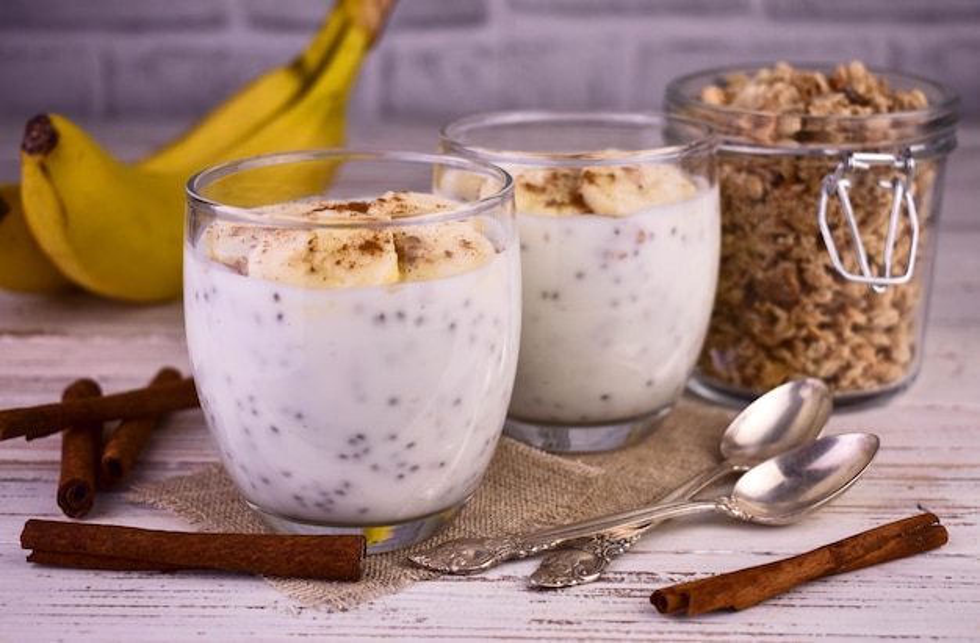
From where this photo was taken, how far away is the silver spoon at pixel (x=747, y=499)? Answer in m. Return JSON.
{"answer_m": 0.518}

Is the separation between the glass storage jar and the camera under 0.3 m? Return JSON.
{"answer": false}

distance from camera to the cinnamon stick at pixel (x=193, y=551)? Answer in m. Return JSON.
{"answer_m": 0.486}

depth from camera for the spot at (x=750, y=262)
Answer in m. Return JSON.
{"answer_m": 0.587}

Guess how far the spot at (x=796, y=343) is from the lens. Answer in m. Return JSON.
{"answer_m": 0.587}

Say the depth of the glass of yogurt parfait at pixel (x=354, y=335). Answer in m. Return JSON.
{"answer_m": 0.467}

